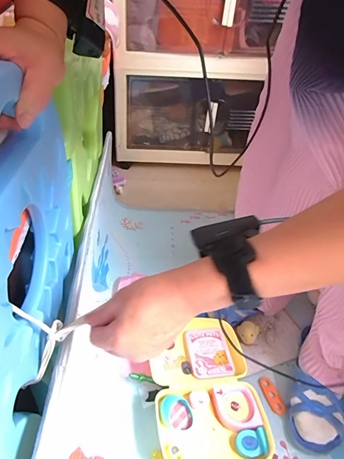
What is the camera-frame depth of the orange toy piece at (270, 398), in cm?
64.6
